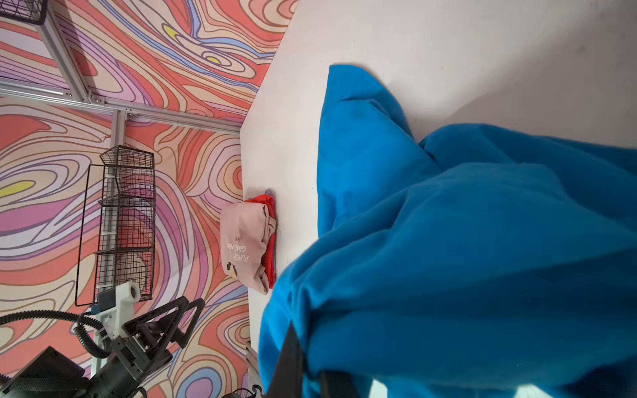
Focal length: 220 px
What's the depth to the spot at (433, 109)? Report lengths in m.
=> about 0.206 m
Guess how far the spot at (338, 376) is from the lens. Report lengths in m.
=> about 0.062 m
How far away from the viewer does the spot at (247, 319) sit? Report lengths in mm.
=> about 763 mm
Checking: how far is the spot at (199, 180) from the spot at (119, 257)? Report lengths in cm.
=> about 30.9 cm
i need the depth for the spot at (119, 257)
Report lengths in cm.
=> about 61.2 cm
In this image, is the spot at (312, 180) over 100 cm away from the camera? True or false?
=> false
